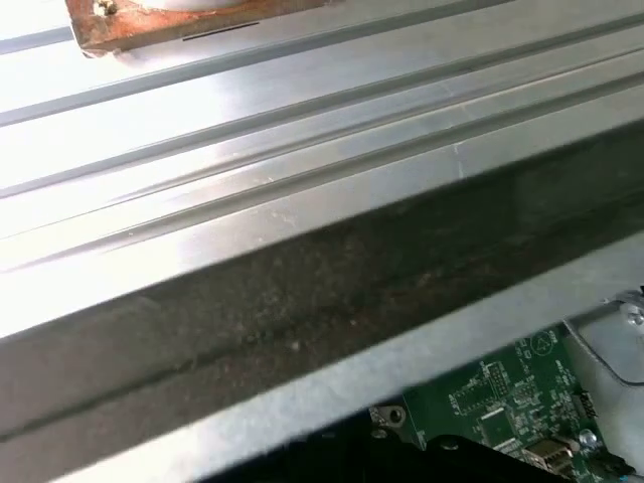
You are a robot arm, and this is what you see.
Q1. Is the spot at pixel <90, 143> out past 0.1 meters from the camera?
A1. yes

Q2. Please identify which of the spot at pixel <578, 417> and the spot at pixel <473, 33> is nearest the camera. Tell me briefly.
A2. That's the spot at pixel <578, 417>.

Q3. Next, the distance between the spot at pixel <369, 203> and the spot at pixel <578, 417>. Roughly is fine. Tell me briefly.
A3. I get 0.15 meters.

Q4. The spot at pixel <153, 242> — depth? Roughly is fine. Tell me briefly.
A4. Somewhere near 0.20 meters.

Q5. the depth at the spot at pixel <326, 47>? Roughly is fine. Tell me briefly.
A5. Approximately 0.23 meters.

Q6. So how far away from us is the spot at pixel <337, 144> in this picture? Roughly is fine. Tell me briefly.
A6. 0.22 meters or so.

